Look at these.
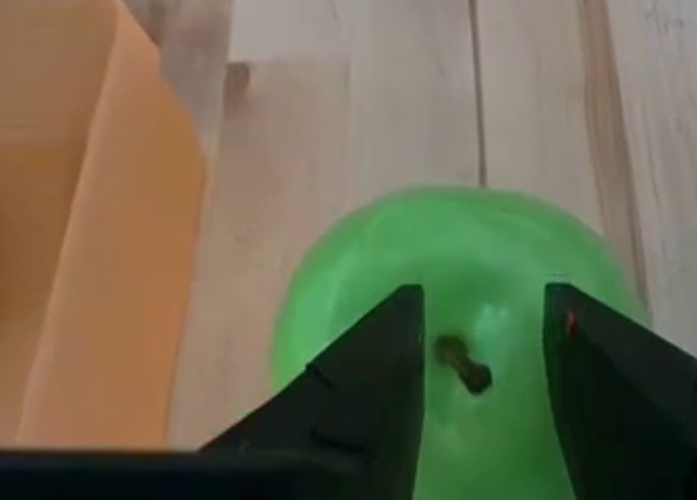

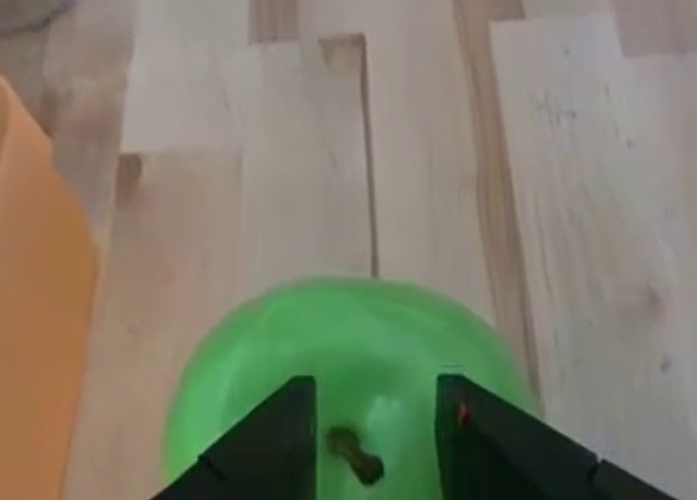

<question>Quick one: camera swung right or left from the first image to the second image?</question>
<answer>right</answer>
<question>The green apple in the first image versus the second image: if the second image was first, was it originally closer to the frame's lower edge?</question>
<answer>yes</answer>
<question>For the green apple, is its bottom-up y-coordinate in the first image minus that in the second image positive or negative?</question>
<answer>positive</answer>
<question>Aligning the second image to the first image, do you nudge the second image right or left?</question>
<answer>right</answer>
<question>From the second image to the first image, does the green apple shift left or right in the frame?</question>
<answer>right</answer>
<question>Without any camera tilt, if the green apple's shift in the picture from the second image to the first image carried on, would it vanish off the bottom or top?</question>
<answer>top</answer>
